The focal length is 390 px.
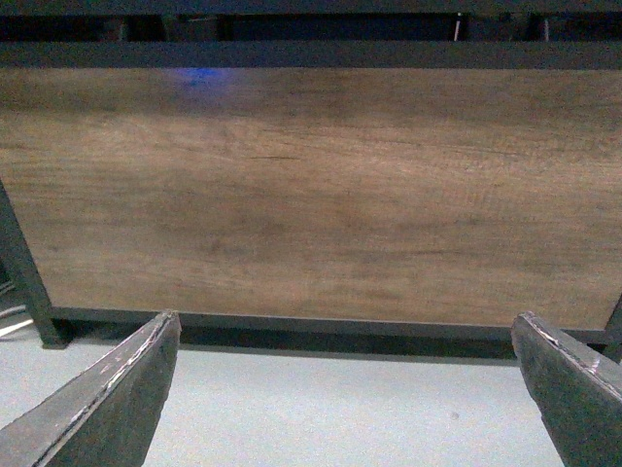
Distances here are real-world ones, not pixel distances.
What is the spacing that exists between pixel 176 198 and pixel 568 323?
0.634 meters

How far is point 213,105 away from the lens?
0.476m

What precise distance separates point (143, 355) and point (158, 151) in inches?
18.93

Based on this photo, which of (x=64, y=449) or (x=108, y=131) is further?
(x=108, y=131)

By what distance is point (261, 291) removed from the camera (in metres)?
0.630

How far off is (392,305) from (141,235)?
0.407 meters

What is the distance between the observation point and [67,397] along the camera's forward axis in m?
0.068

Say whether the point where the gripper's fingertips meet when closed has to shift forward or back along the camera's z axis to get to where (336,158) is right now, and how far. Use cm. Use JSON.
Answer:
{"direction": "forward", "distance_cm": 39.9}

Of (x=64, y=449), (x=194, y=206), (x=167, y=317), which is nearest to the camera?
(x=64, y=449)

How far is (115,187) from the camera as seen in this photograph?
1.774ft

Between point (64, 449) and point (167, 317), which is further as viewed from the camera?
point (167, 317)

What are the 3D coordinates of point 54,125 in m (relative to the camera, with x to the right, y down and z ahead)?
(-0.334, -0.147, 0.499)

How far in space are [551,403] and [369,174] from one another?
1.443 ft

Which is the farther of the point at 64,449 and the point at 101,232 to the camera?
the point at 101,232

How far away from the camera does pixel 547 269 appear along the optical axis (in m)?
0.566

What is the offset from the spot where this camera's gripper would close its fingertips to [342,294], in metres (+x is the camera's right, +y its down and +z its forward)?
(0.042, 0.068, 0.522)

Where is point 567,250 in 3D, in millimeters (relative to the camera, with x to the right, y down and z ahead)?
(365, 18, 547)

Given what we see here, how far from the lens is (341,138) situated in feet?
1.595

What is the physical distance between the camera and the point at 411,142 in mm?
483

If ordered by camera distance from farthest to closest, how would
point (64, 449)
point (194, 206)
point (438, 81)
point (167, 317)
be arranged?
point (194, 206) → point (438, 81) → point (167, 317) → point (64, 449)

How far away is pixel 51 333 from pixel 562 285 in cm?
87.0

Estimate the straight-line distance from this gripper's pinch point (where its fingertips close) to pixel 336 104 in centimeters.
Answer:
40.8

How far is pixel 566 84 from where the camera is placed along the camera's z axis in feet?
1.434

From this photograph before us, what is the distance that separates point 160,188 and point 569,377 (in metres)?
0.537

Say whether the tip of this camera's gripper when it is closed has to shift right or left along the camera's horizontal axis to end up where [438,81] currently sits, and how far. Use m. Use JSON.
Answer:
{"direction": "right", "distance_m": 0.139}

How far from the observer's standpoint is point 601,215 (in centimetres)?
51.5

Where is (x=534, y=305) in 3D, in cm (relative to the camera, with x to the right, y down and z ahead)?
(34.8, 10.5, 60.0)
